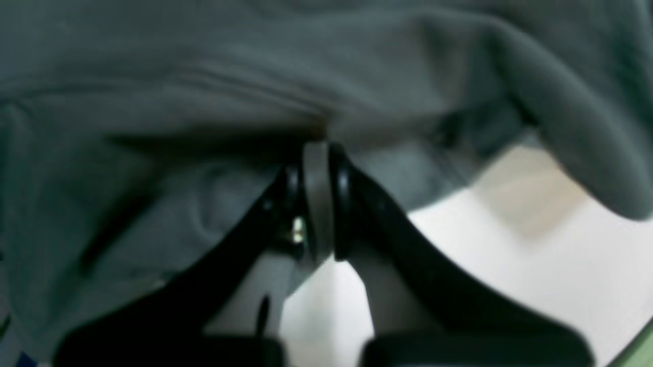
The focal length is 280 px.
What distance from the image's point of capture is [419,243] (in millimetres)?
66

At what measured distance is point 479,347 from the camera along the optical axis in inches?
1.46

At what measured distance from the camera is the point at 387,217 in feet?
0.246

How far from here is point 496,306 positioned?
5.0cm

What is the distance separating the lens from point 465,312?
4.9 centimetres

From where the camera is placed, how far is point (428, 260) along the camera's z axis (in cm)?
6.1

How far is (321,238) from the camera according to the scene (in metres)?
0.098

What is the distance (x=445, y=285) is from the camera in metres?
0.055
